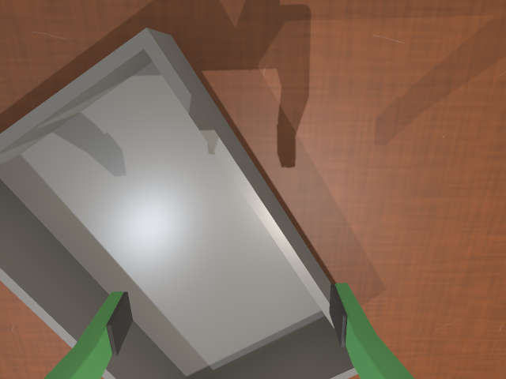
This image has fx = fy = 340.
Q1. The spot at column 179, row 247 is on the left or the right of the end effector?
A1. left

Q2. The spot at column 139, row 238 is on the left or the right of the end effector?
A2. left

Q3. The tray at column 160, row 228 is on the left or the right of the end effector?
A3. left

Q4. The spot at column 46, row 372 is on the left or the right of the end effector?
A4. left

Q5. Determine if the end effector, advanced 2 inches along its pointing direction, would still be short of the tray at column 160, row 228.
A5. yes

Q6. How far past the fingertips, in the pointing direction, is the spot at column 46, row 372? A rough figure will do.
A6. ~0.09 metres

